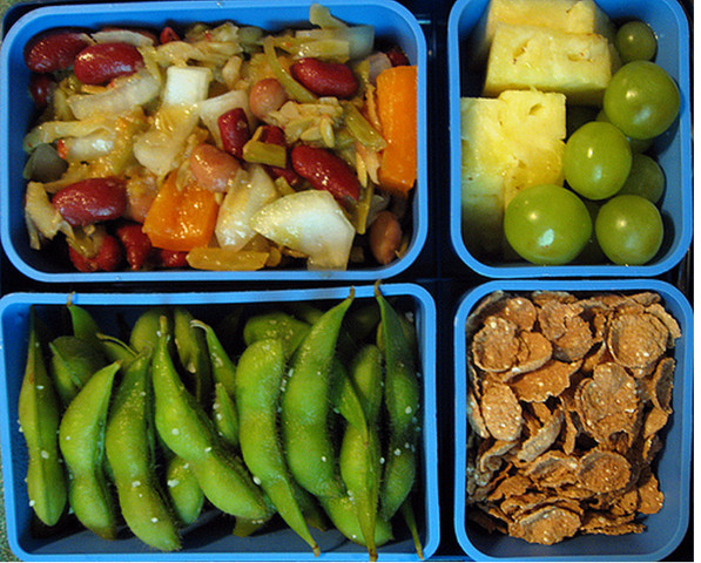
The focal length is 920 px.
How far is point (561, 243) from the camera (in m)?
0.23
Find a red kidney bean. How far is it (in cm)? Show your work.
Position in the image: (92, 201)
Endpoints: (54, 207), (126, 195)
Size in the image = sqrt((126 - 54)^2 + (207 - 195)^2) = 73 px
True size: about 1.8 cm
Distance from the camera = focal length * true size / size in the image = 920 * 1.8 / 73 = 22.7 cm
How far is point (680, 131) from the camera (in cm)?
23.6
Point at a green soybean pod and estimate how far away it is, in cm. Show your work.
Position in the image: (398, 409)
Endpoints: (377, 287), (398, 508)
Size in the image = sqrt((398 - 377)^2 + (508 - 287)^2) = 222 px
True size: about 5.6 cm
Distance from the camera = focal length * true size / size in the image = 920 * 5.6 / 222 = 23.2 cm
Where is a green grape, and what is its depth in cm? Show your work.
Position in the image: (547, 224)
Endpoints: (504, 215), (591, 235)
Size in the image = sqrt((591 - 504)^2 + (235 - 215)^2) = 89 px
True size: about 2.2 cm
Distance from the camera = focal length * true size / size in the image = 920 * 2.2 / 89 = 22.7 cm
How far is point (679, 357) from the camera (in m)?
0.24
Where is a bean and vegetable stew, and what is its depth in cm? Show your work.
Position in the image: (221, 146)
Endpoints: (24, 146), (415, 146)
Size in the image = 415 - 24 = 391 px
True size: about 9.9 cm
Distance from the camera = focal length * true size / size in the image = 920 * 9.9 / 391 = 23.3 cm
